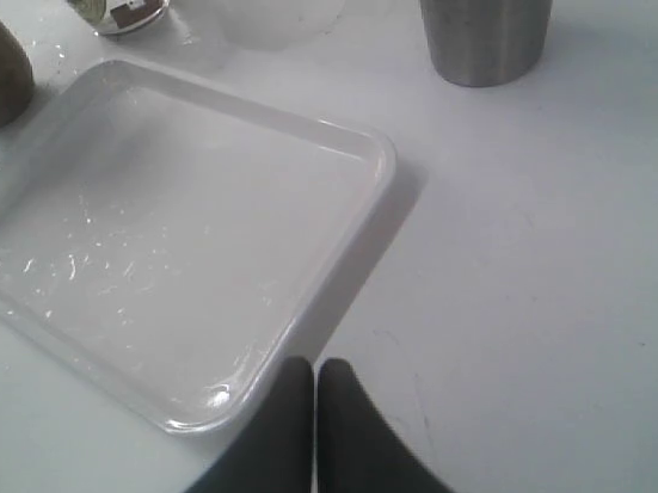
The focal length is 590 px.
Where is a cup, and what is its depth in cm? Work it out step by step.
Location: (487, 42)
Edges: (429, 43), (543, 43)
Span in the image = 543 - 429 = 114 px
Real span: about 5.9 cm
Distance from the camera = focal length * real span / span in the image = 590 * 5.9 / 114 = 30.5 cm
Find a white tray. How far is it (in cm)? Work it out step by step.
Location: (163, 232)
Edges: (74, 366), (254, 102)
Span in the image = sqrt((254 - 74)^2 + (366 - 102)^2) = 320 px
Real span: about 17.9 cm
Distance from the camera = focal length * real span / span in the image = 590 * 17.9 / 320 = 33.0 cm
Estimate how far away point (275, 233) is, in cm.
30.5
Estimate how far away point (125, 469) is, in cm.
25.8
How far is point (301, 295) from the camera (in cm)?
27.0
